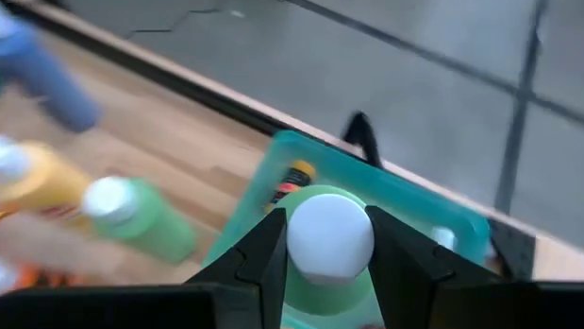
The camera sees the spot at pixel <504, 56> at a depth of 68.8 inches.
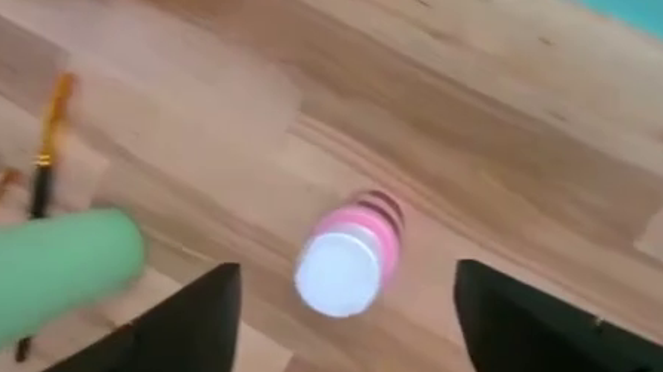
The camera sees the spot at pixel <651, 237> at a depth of 8.7 inches.
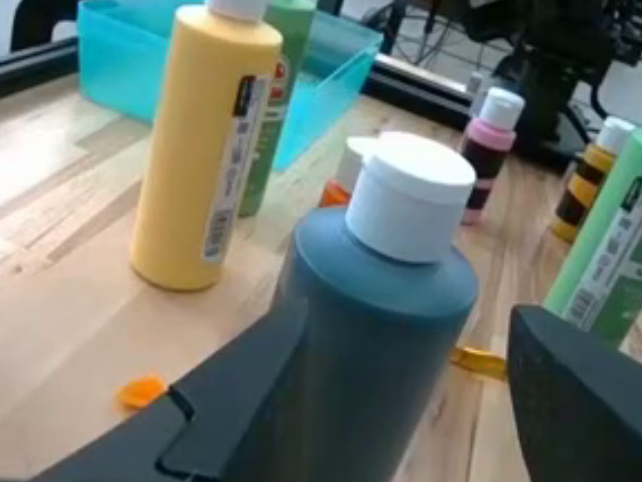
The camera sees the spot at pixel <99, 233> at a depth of 16.9 inches.
